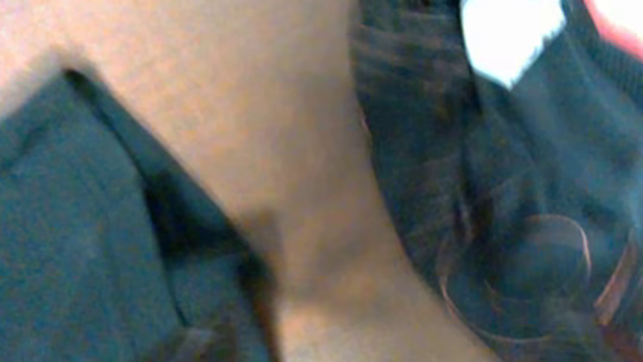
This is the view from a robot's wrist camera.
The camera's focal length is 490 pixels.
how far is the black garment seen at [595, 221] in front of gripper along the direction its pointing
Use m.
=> Roughly 0.056 m.
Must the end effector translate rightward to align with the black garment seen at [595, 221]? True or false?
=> True.
